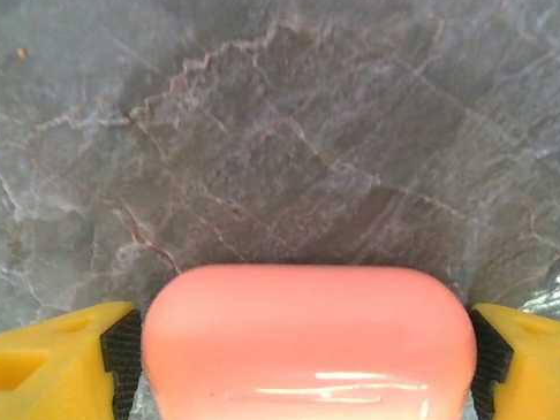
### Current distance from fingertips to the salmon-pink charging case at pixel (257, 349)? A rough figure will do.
2 centimeters

